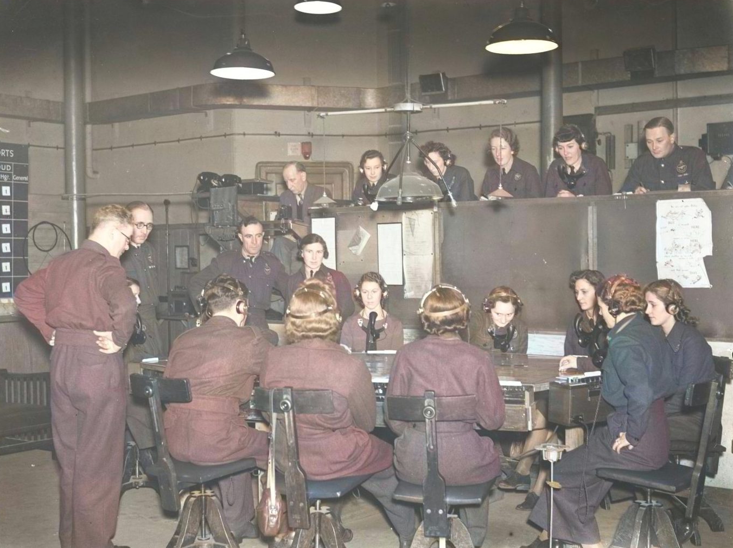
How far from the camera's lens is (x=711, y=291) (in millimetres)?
5482

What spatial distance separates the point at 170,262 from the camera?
1004cm

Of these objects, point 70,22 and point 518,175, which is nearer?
point 518,175

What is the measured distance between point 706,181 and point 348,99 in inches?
266

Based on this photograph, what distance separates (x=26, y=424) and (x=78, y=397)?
307 centimetres

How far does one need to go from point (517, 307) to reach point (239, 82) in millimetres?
7160

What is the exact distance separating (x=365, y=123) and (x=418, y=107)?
22.7ft

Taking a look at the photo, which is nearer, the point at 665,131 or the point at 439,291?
the point at 439,291

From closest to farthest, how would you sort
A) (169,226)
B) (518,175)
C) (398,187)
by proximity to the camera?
(398,187) < (518,175) < (169,226)

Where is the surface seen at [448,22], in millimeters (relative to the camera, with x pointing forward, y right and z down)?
(11458, 1110, -3405)

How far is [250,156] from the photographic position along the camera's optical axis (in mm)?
11586

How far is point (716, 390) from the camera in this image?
151 inches

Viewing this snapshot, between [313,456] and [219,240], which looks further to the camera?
[219,240]

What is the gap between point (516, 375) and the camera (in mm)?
4427

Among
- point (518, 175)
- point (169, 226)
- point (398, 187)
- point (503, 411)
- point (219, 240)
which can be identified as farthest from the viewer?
point (169, 226)

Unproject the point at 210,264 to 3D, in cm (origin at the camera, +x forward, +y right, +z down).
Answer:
(659, -122, -8)

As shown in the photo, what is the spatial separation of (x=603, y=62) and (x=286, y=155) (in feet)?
14.2

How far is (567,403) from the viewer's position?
162 inches

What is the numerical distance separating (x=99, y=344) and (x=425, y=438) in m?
1.72

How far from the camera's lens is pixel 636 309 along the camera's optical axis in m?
4.14

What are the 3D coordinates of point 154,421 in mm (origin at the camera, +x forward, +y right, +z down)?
(3827, -961, 668)

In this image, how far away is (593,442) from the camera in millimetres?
4064

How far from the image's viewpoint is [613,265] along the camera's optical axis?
231 inches
